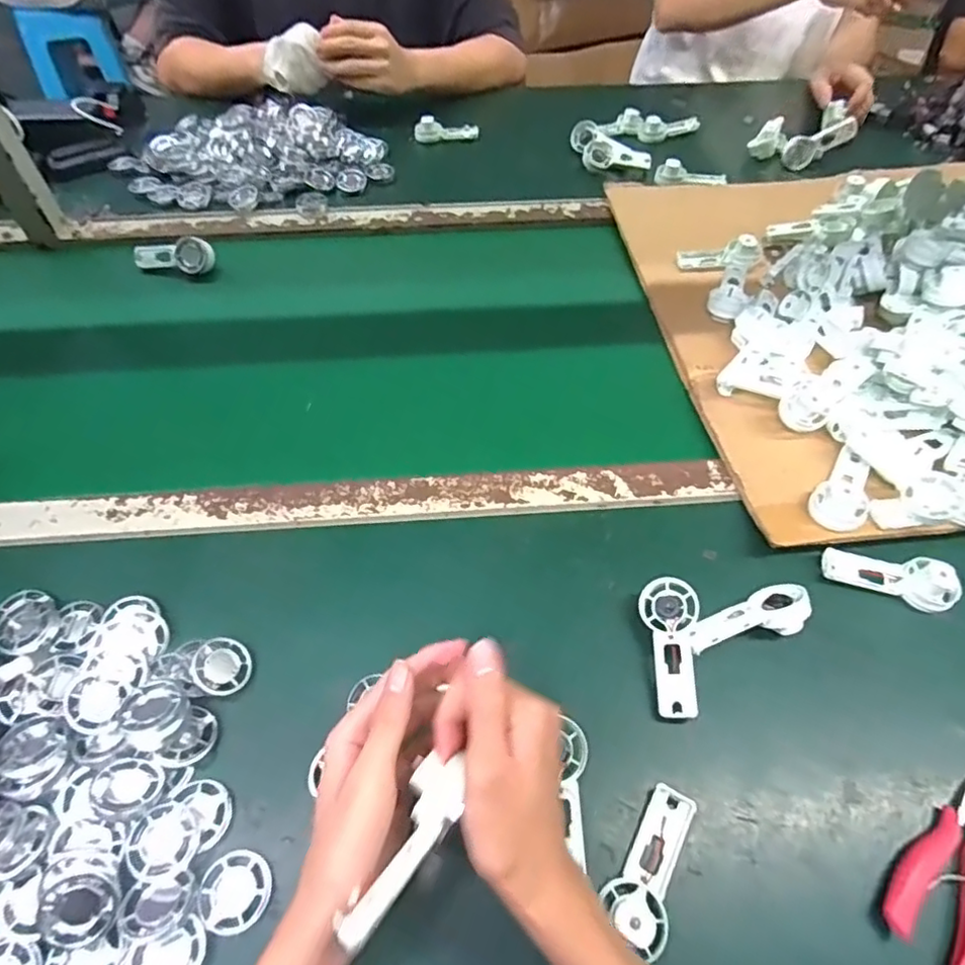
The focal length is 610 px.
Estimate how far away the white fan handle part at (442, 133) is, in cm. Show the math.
Opposite edges: (413, 129), (479, 129)
True span ≈ 9.9 cm
Span in the image = 479 - 413 = 66 px
Distance from the camera = focal length * true span / span in the image = 610 * 9.9 / 66 = 91.5 cm
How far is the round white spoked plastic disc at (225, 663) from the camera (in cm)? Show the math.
Opposite edges: (189, 667), (252, 667)
True span ≈ 4.4 cm
Span in the image = 252 - 189 = 63 px
Distance from the camera = focal length * true span / span in the image = 610 * 4.4 / 63 = 42.6 cm
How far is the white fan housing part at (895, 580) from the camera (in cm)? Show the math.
Opposite edges: (820, 564), (962, 593)
True span ≈ 11.1 cm
Span in the image = sqrt((962 - 820)^2 + (593 - 564)^2) = 145 px
Distance from the camera = focal length * true span / span in the image = 610 * 11.1 / 145 = 46.7 cm
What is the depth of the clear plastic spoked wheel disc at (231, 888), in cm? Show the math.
Opposite edges: (234, 850), (234, 936)
True span ≈ 5.0 cm
Span in the image = 936 - 850 = 86 px
Distance from the camera = focal length * true span / span in the image = 610 * 5.0 / 86 = 35.5 cm
